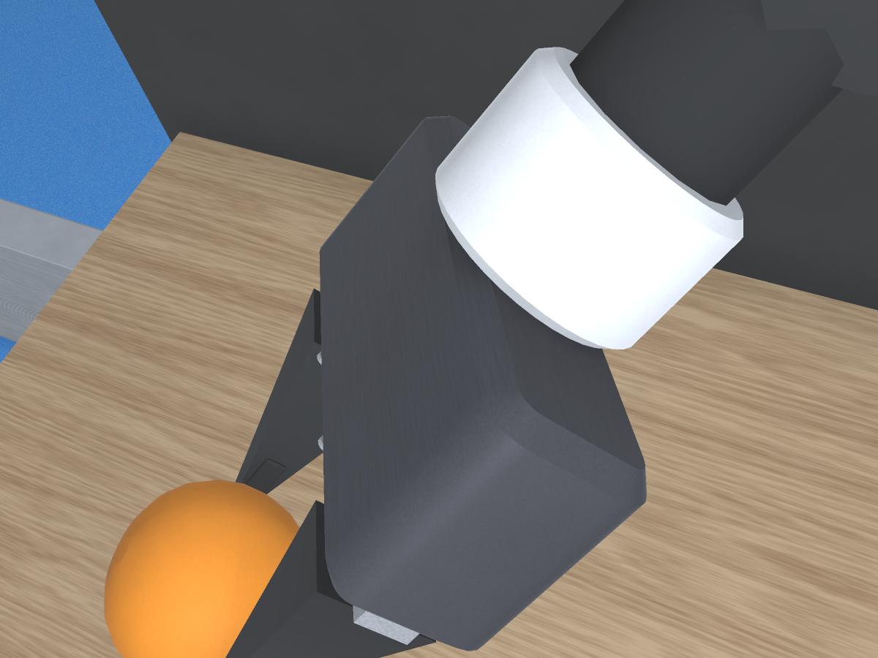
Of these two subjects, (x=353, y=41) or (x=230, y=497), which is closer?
(x=230, y=497)

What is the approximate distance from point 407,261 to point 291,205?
0.317 meters

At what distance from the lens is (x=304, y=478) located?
466 millimetres

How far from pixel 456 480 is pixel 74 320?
0.394m

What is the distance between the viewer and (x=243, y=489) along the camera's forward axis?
0.302 metres

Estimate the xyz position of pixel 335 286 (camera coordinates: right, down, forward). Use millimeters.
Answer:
(-28, -11, 288)

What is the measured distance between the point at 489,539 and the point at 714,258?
0.077 m

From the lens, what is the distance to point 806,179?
418 mm

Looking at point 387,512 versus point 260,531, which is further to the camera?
point 260,531

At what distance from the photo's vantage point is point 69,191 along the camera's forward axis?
194.2cm

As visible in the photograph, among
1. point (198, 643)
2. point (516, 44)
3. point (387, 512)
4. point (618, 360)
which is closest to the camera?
point (387, 512)

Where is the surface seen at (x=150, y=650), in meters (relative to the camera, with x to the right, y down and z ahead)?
(-0.076, 0.084, 0.279)

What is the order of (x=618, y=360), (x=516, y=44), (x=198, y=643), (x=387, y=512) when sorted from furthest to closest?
(x=618, y=360) → (x=516, y=44) → (x=198, y=643) → (x=387, y=512)

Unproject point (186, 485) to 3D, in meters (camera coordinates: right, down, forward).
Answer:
(-0.072, 0.045, 0.305)

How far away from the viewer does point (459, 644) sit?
223 mm

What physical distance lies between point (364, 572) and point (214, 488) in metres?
0.101

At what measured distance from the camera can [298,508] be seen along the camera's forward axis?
1.504 ft

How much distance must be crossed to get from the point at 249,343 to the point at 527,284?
31.3 cm

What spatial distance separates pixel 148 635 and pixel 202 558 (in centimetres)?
2.4

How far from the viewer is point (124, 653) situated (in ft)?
0.941

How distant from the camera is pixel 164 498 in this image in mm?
298

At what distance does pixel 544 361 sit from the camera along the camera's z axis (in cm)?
21.4

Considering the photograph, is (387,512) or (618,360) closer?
(387,512)
